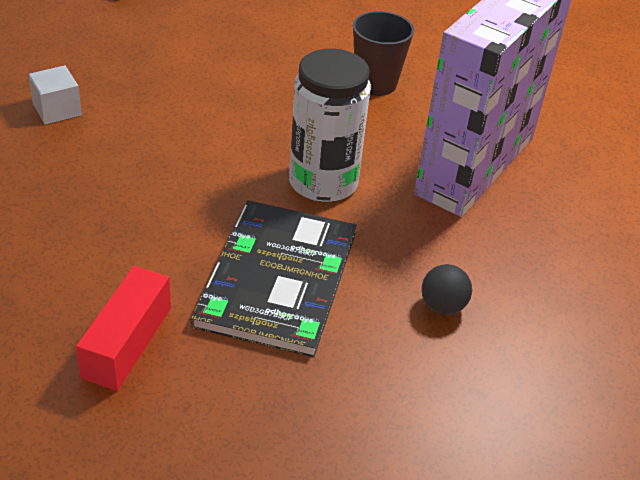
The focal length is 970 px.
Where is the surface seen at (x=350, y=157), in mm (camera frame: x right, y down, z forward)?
(32, -85, 1004)

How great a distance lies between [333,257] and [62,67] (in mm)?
406

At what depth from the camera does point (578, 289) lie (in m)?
0.975

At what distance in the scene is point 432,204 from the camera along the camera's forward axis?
1053 mm

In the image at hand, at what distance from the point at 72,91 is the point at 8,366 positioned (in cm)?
36.7

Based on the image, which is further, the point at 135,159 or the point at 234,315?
the point at 135,159

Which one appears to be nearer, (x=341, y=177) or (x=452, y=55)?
(x=452, y=55)

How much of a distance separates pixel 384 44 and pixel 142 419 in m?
0.537

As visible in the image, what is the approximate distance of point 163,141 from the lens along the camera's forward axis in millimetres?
1099

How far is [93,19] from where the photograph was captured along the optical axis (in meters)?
1.273

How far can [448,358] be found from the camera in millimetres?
897

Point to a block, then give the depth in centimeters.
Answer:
(124,328), 83.8 centimeters

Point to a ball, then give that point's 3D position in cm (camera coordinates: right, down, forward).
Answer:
[446,289], at (11.8, 4.6, 90.4)

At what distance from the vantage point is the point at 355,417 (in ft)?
2.762

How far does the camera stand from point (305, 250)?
96.8 cm

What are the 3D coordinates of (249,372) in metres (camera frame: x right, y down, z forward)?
(-0.063, 0.119, 0.869)

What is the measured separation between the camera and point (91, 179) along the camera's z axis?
1043 mm

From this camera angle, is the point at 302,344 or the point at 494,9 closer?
the point at 302,344

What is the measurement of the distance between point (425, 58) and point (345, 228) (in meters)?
0.365
